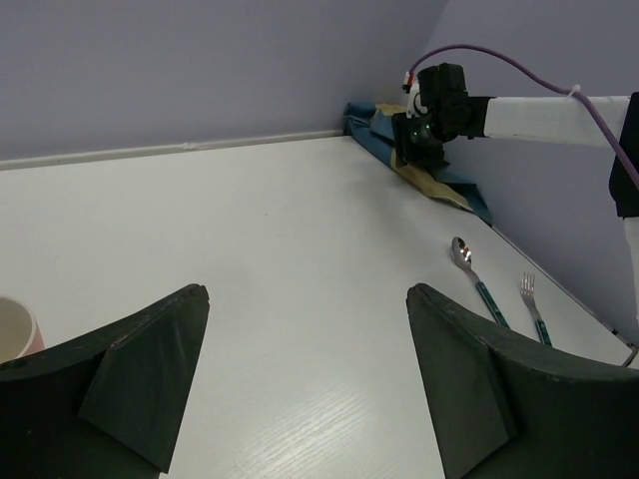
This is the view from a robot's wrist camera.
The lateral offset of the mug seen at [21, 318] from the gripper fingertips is 24.8 cm to the left.
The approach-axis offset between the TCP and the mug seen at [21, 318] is 7.7 cm.
